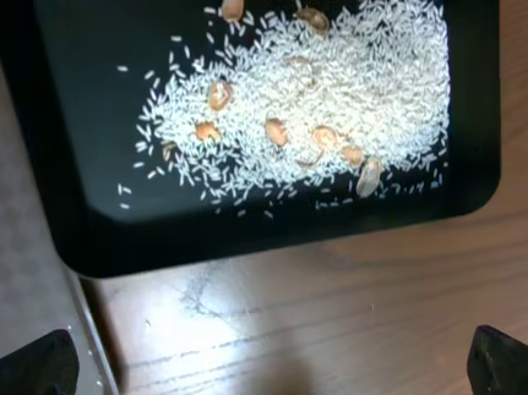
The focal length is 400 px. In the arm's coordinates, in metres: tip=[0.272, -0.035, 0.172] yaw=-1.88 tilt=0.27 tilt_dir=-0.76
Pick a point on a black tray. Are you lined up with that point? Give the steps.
Black tray: at (65, 38)
Where the gripper would land: (235, 218)
Gap right in the image ≈ -0.101 m
Gap up in the image ≈ 0.114 m
Image right, in the arm's axes = (cos(yaw), sin(yaw)) = (cos(-1.88), sin(-1.88)) = (-0.304, -0.953)
Image up, in the arm's axes = (-sin(yaw), cos(yaw)) = (0.953, -0.304)
Move = gap right · image right + gap up · image up = -0.101 · (-0.304, -0.953) + 0.114 · (0.953, -0.304) = (0.139, 0.062) m
Goal = tip + move = (0.272, -0.035) + (0.139, 0.062) = (0.411, 0.027) m
Distance to move = √(0.139² + 0.062²) = 0.152 m
Lined up (within 0.02 m)? 0.152 ≥ 0.02, so no
